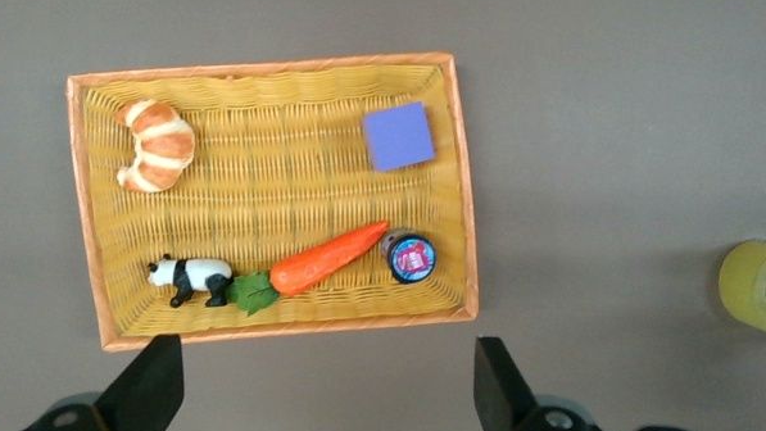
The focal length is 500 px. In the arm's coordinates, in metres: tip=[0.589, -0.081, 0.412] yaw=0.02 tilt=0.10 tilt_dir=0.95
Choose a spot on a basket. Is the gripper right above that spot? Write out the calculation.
Basket: pixel (280, 178)
Spot straight below the gripper: (331, 229)
Gap right in the image ≈ -0.057 m
Gap up in the image ≈ 0.059 m
Image right, in the arm's axes = (cos(yaw), sin(yaw)) = (cos(0.02), sin(0.02)) = (1.000, 0.020)
Image up, in the arm's axes = (-sin(yaw), cos(yaw)) = (-0.020, 1.000)
Move = gap right × image right + gap up × image up = -0.057 × (1.000, 0.020) + 0.059 × (-0.020, 1.000) = (-0.058, 0.058) m
New position = tip + move = (0.589, -0.081) + (-0.058, 0.058) = (0.531, -0.023) m
Distance to move = √((-0.058)² + 0.058²) = 0.082 m
Lined up (within 0.02 m)? 0.082 ≥ 0.02, so no
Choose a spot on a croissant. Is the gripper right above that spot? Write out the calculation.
Croissant: pixel (163, 135)
Spot straight below the gripper: (331, 229)
Gap right in the image ≈ -0.171 m
Gap up in the image ≈ 0.107 m
Image right, in the arm's axes = (cos(yaw), sin(yaw)) = (cos(0.02), sin(0.02)) = (1.000, 0.020)
Image up, in the arm's axes = (-sin(yaw), cos(yaw)) = (-0.020, 1.000)
Move = gap right × image right + gap up × image up = -0.171 × (1.000, 0.020) + 0.107 × (-0.020, 1.000) = (-0.173, 0.104) m
New position = tip + move = (0.589, -0.081) + (-0.173, 0.104) = (0.416, 0.023) m
Distance to move = √((-0.173)² + 0.104²) = 0.202 m
Lined up (within 0.02 m)? 0.202 ≥ 0.02, so no
